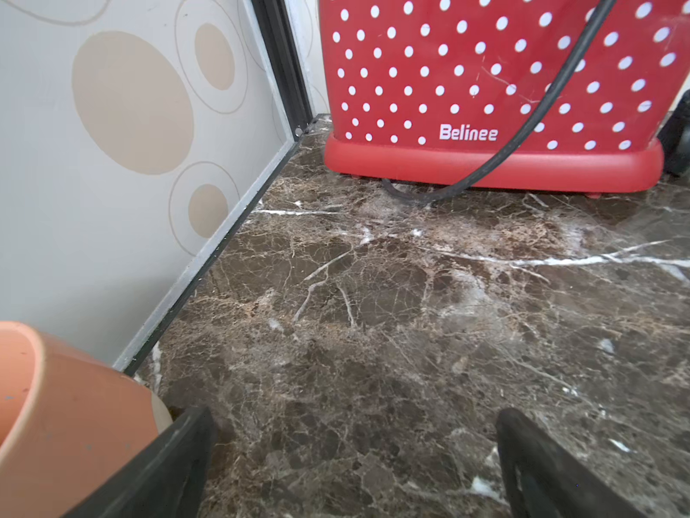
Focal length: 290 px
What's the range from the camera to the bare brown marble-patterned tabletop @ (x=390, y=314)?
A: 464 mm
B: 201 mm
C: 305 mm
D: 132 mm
B
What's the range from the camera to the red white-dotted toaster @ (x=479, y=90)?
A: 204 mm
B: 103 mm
A
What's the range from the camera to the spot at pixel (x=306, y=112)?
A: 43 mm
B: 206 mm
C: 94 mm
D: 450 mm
D
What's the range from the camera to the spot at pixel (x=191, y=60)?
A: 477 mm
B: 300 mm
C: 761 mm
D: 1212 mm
B
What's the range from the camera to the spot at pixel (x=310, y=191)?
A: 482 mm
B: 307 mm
B
